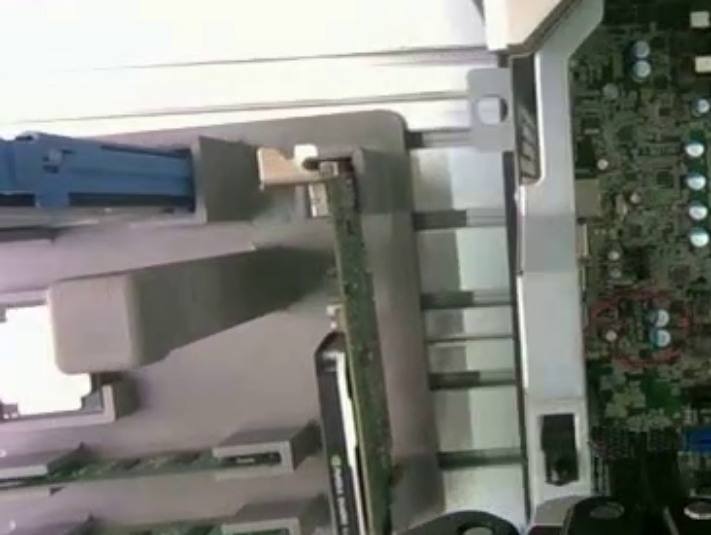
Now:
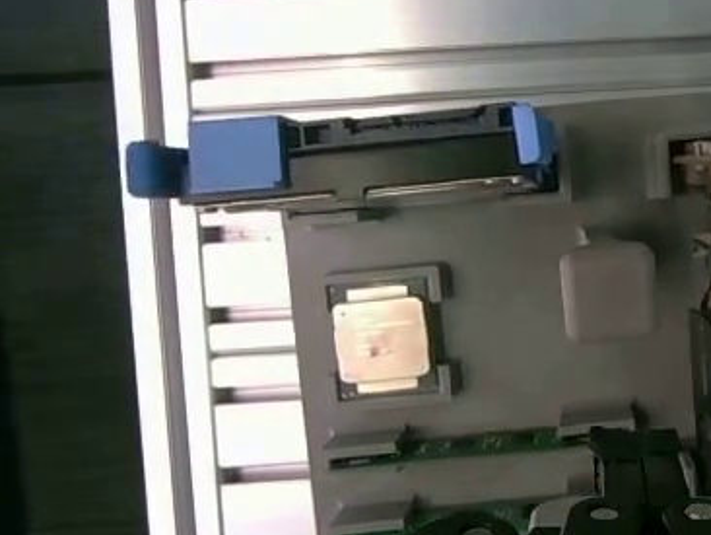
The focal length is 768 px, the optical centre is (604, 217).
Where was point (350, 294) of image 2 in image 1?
[9, 314]
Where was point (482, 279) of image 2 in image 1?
hidden
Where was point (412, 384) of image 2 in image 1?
[76, 405]
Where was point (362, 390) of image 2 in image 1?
[23, 411]
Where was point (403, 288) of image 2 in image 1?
hidden
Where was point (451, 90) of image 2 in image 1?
[129, 108]
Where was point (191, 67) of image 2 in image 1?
out of view
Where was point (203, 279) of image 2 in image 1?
out of view
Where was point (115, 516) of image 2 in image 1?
hidden
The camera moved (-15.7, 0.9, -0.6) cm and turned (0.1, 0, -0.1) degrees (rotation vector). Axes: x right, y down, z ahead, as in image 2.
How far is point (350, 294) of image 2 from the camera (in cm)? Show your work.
Same point in image 1: (9, 314)
Lens distortion: too large to triangulate
Depth by eye ≈ 35.7 cm
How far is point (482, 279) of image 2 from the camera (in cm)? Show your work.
Same point in image 1: hidden, so can't triangulate
Depth by eye ≈ 37.0 cm
